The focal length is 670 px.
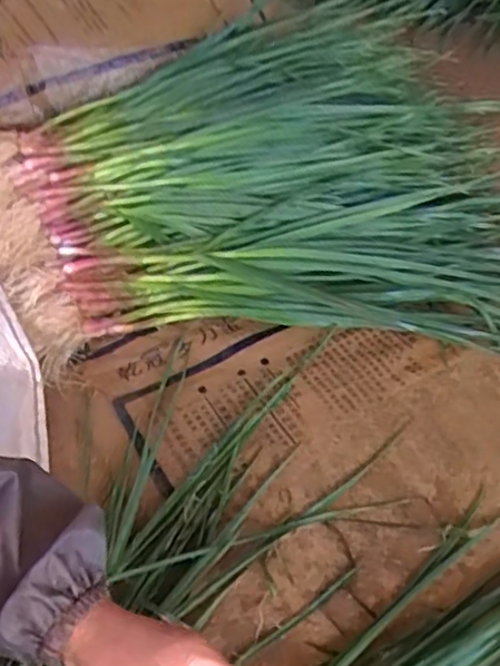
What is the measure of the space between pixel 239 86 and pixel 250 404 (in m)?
0.47

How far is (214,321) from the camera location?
81.5 cm

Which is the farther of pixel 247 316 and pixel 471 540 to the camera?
pixel 247 316

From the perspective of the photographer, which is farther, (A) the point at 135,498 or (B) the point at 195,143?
(B) the point at 195,143

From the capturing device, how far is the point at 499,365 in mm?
738

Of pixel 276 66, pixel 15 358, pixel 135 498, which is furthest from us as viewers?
pixel 276 66

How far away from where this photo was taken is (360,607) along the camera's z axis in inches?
21.87

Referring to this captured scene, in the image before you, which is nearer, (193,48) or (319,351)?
(319,351)

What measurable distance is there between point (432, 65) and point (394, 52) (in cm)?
18.6

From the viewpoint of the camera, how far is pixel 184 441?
69.7 cm

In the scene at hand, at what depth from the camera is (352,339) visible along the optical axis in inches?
30.97

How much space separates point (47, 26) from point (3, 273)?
0.40 metres

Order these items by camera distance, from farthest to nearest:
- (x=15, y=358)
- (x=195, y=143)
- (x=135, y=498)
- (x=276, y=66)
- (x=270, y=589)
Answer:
(x=276, y=66) → (x=195, y=143) → (x=15, y=358) → (x=135, y=498) → (x=270, y=589)

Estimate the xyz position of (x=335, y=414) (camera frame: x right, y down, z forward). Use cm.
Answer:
(9.2, 8.8, 71.2)

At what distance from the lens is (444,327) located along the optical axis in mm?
771

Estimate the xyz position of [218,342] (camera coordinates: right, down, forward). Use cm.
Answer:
(-3.7, 1.2, 80.9)

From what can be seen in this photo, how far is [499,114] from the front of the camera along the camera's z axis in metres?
0.98

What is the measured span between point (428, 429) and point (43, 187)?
52.7cm

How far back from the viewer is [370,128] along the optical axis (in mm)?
920

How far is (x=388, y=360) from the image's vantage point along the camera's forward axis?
760mm

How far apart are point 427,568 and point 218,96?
66.4 centimetres

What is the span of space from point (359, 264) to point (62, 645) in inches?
20.94

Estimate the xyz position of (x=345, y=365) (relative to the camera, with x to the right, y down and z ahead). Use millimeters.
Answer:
(110, 38, 761)
